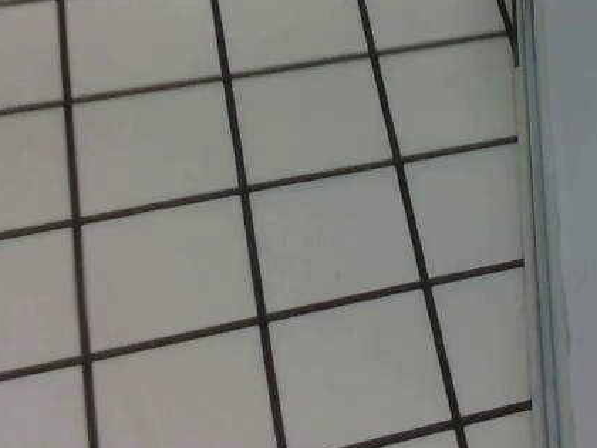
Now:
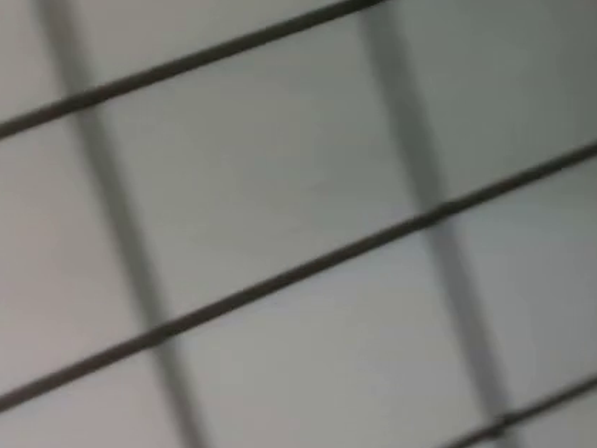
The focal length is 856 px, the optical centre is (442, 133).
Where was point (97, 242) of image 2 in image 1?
[522, 234]
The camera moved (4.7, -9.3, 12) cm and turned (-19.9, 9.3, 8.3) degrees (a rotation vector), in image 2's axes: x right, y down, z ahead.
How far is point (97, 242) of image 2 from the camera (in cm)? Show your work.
Same point in image 1: (522, 234)
Lens distortion: small
Without the rotation = (522, 234) rotated by (19.9, -9.3, -8.3) degrees = (374, -69)
Shift in y = -69 - 242 = -311 px
Pixels from centre = -69 - 133 = -202 px
Depth = (focal length * move down - pixels from centre * move ahead) / shift = (856 * (-9.3) - (-202) * 12) / (-311) = (-7960.8 - (-2424)) / (-311) = -5536.8 / (-311) = 17.8 cm
